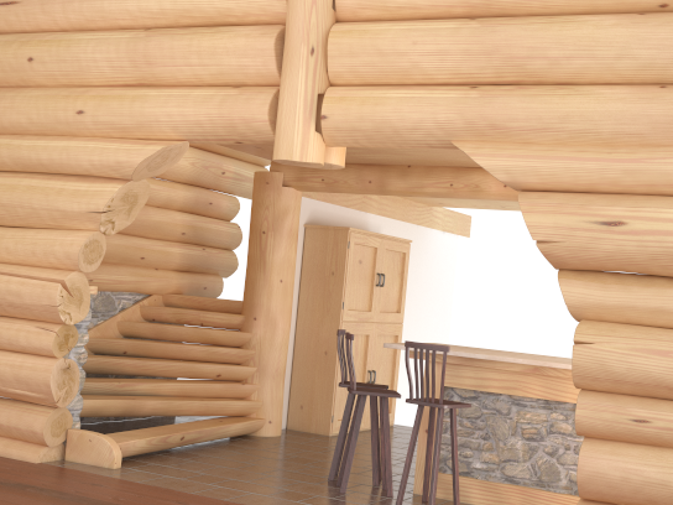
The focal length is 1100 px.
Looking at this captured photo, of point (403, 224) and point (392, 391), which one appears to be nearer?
point (392, 391)

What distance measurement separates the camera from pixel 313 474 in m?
9.82

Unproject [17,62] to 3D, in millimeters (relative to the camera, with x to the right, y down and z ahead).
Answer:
(-2770, -1650, 9524)

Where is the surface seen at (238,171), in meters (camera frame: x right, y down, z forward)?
(-1.22, -1.00, 13.58)

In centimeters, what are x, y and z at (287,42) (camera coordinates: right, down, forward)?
(-37, -156, 822)

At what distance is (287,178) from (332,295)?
4.93 feet

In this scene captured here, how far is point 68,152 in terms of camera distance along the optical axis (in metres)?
9.21

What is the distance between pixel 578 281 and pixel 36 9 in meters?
5.30

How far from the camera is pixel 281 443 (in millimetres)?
11552

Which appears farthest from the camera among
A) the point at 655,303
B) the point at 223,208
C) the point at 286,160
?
the point at 223,208

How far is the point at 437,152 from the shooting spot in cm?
1031

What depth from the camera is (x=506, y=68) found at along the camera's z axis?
7.56 metres

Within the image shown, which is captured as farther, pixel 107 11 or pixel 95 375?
pixel 95 375

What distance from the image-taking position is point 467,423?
925 centimetres

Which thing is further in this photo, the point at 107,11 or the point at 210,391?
the point at 210,391

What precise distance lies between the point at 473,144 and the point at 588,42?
1.02m

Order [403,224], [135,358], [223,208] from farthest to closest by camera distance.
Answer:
[403,224], [223,208], [135,358]

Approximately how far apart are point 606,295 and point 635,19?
1797mm

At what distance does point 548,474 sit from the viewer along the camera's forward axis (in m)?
8.89

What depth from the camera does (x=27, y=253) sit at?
30.9ft

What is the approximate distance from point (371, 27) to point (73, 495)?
404 centimetres

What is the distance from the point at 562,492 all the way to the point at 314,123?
358cm

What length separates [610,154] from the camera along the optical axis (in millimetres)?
7182
